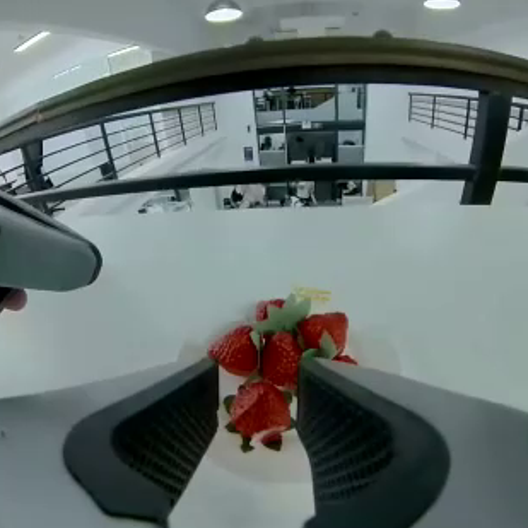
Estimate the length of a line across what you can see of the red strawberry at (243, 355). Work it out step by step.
Actual size ≈ 2.7 cm
Endpoints: (224, 336), (255, 367)
Apparent size = √((255 − 224)² + (367 − 336)²) = 44 px
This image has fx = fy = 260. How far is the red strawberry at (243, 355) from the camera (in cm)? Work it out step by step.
Distance = focal length × actual size ÷ apparent size = 260 × 2.7 ÷ 44 = 16.0 cm
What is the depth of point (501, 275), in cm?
20.9
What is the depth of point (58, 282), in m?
0.104
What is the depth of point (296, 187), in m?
7.467
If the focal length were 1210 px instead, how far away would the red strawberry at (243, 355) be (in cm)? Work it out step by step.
Distance = focal length × actual size ÷ apparent size = 1210 × 2.7 ÷ 44 = 74.2 cm
